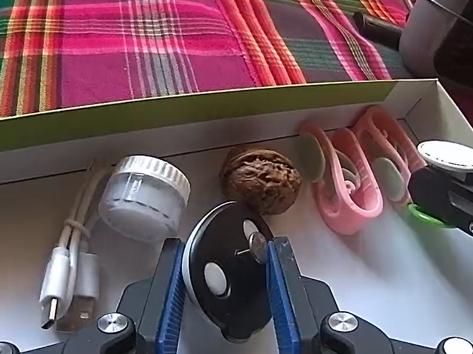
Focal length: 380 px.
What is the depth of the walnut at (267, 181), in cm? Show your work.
True span ≈ 2.9 cm
Endpoints: (224, 161), (296, 196)
Apparent span = √((296 − 224)² + (196 − 161)²) = 80 px
Distance = focal length × true span ÷ apparent span = 380 × 2.9 ÷ 80 = 13.8 cm
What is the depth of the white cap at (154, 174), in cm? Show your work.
True span ≈ 2.4 cm
Endpoints: (120, 161), (190, 188)
Apparent span = √((190 − 120)² + (188 − 161)²) = 75 px
Distance = focal length × true span ÷ apparent span = 380 × 2.4 ÷ 75 = 12.2 cm
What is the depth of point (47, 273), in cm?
10.0
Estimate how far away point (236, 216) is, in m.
0.12
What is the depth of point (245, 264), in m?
0.12
